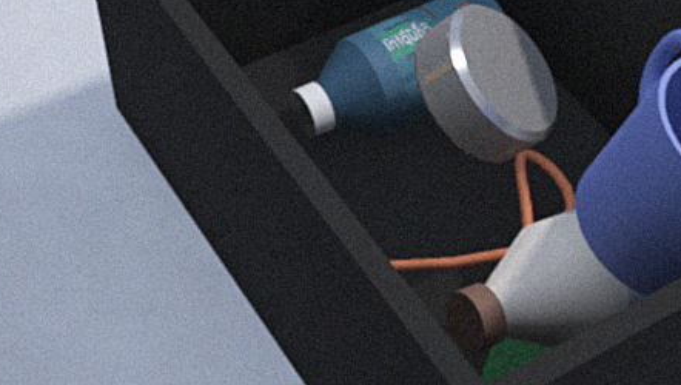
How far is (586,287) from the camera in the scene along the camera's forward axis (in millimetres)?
649

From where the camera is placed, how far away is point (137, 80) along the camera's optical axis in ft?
2.619

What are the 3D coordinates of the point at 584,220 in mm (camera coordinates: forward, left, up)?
(652, -115, -13)

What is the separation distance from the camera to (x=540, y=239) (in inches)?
26.14

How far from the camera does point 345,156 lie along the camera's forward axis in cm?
84.6

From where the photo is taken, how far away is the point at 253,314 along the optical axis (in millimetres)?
777

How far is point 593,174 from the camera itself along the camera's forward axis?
0.651 m

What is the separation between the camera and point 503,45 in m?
0.765

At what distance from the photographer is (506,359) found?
709 millimetres

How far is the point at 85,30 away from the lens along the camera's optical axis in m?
0.923

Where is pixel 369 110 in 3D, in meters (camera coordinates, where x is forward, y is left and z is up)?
(0.816, -0.017, 0.048)
